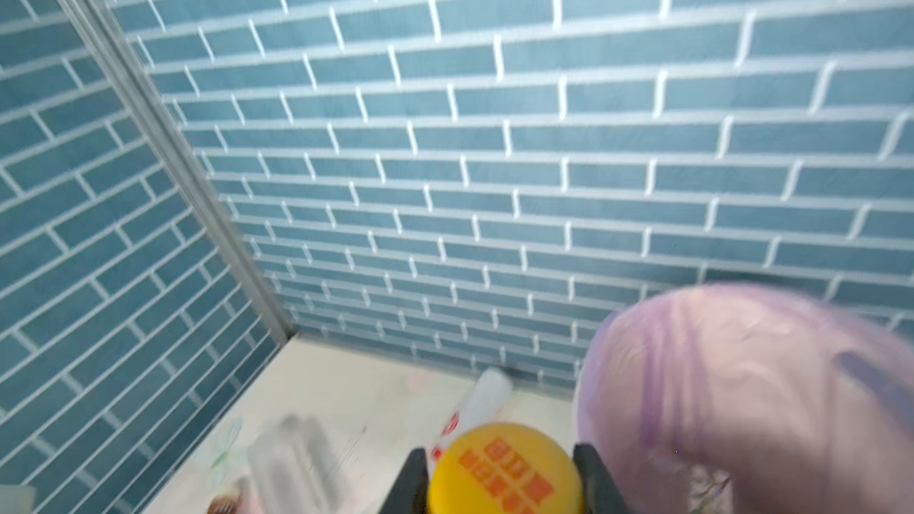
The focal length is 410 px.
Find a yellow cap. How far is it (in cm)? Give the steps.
Pixel: (505, 500)
Endpoints: (428, 502), (582, 502)
Size in the image = 582 - 428 = 154 px
True size ~ 2.9 cm
Distance from the camera = focal length * true size / size in the image = 410 * 2.9 / 154 = 7.7 cm
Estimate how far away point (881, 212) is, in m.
0.378
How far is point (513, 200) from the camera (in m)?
0.509
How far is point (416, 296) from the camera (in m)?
0.689
